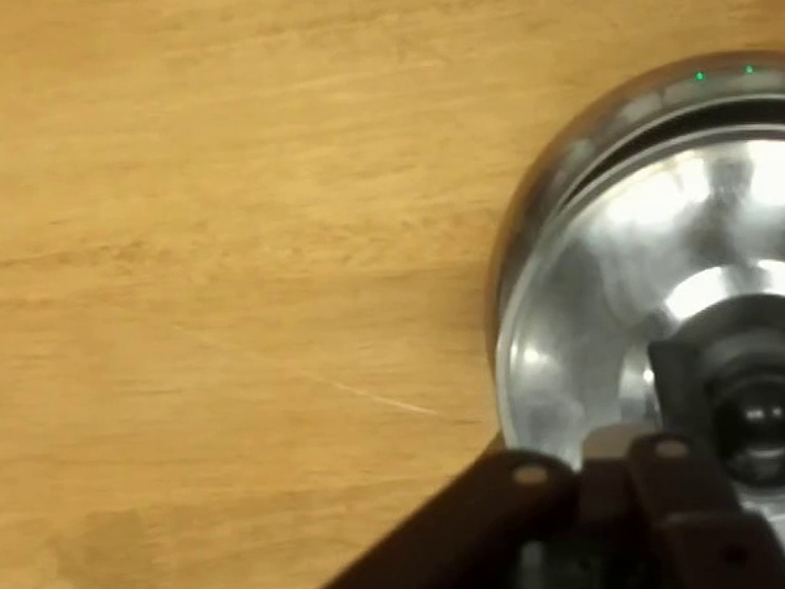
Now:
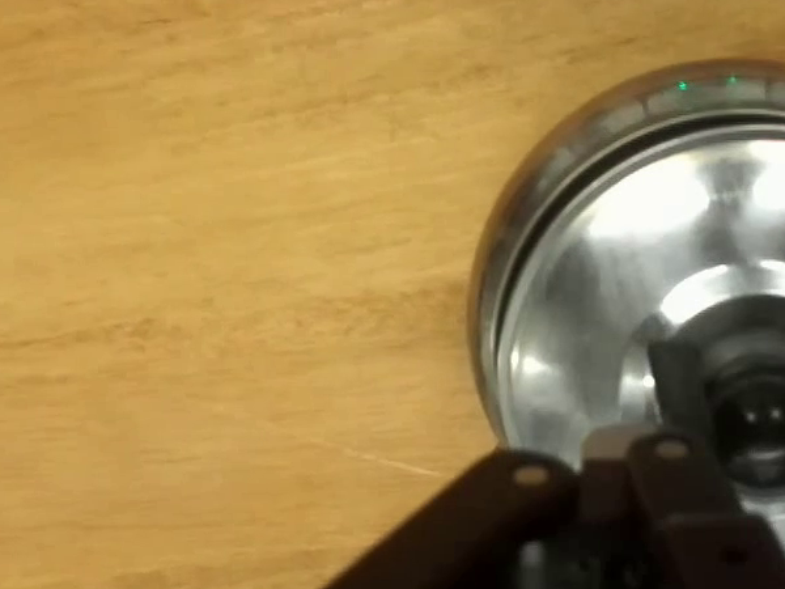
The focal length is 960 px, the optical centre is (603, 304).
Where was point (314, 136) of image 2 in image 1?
[320, 55]
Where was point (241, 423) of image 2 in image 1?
[229, 354]
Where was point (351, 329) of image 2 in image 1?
[349, 257]
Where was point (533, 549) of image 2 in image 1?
on the gripper
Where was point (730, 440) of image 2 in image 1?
moved
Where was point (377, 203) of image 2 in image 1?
[382, 127]
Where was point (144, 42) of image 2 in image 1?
out of view
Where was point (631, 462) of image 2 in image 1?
on the gripper
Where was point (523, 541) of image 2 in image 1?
on the gripper
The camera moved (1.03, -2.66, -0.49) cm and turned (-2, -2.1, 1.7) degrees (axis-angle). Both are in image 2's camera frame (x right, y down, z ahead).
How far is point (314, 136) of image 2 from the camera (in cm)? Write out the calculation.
Match in image 1: (320, 55)
Lens distortion: small
Without the rotation = (320, 55) rotated by (2, 2.1, -1.7) degrees = (348, 30)
Parallax in y = 30 - 136 = -106 px
Pixels from centre = 30 - 304 = -274 px
Depth = (focal length * move down - pixels from centre * move ahead) / parallax = (960 * (-2.66) - (-274) * (-0.49)) / (-106) = (-2553.6 - 134.26) / (-106) = -2687.86 / (-106) = 25.4 cm
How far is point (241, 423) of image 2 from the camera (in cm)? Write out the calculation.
Match in image 1: (229, 354)
Lens distortion: small
Without the rotation = (229, 354) rotated by (2, 2.1, -1.7) degrees = (271, 330)
Parallax in y = 330 - 423 = -93 px
Pixels from centre = 330 - 304 = 26 px
Depth = (focal length * move down - pixels from centre * move ahead) / parallax = (960 * (-2.66) - 26 * (-0.49)) / (-93) = (-2553.6 - (-12.74)) / (-93) = -2540.86 / (-93) = 27.3 cm
